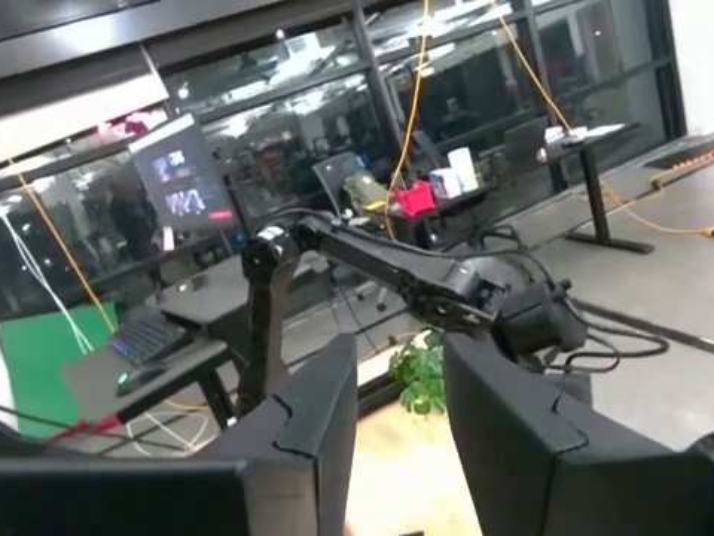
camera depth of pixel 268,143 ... 365.8 cm
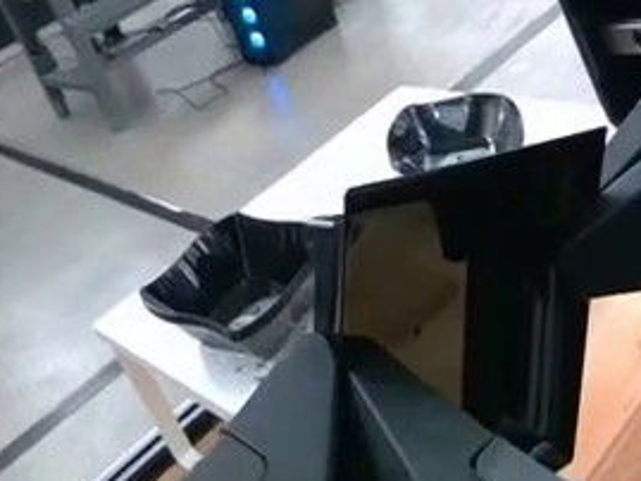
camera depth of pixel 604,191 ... 13.4 cm
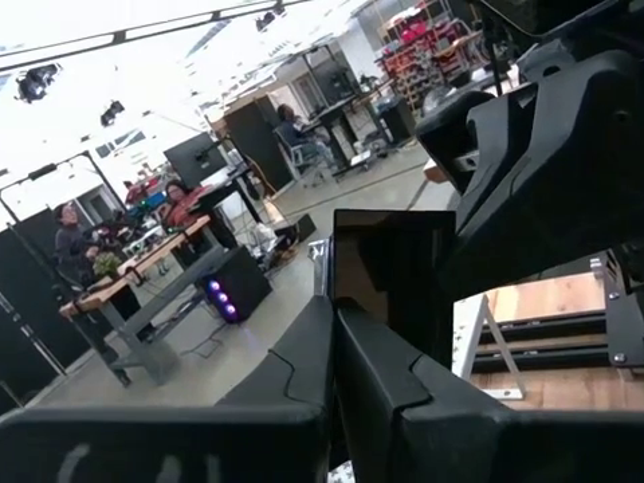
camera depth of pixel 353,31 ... 515.1 cm
